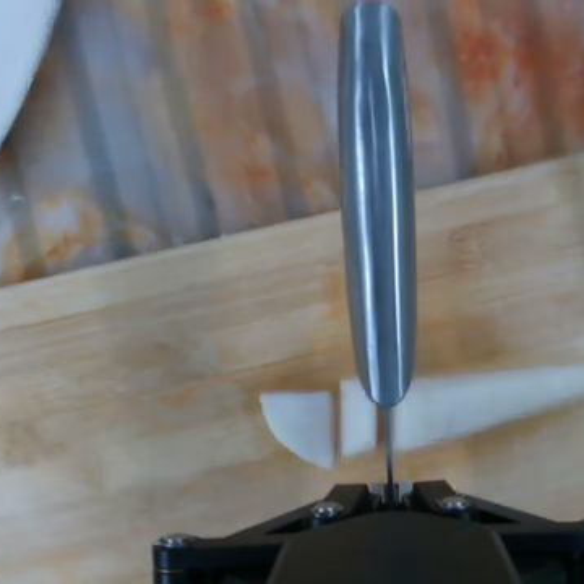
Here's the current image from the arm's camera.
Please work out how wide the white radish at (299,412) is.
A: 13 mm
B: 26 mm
B
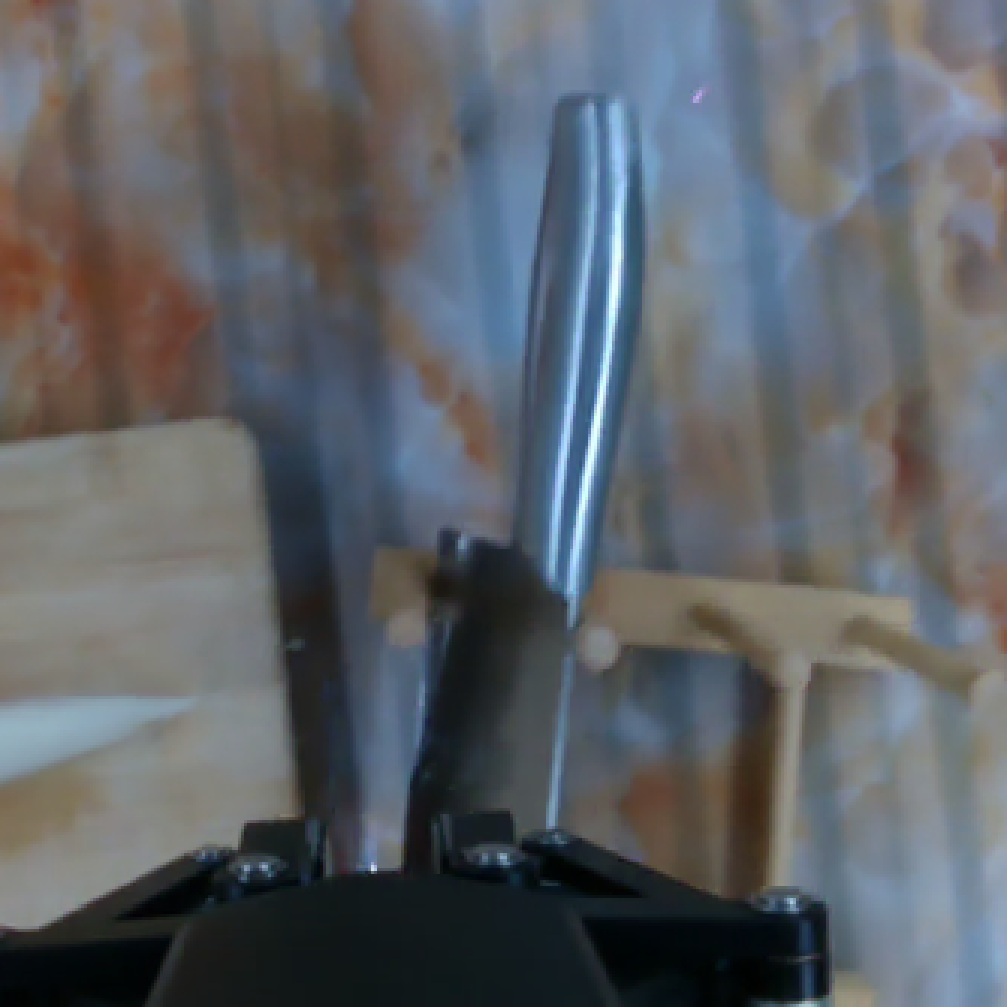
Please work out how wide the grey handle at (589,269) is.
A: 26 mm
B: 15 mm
A
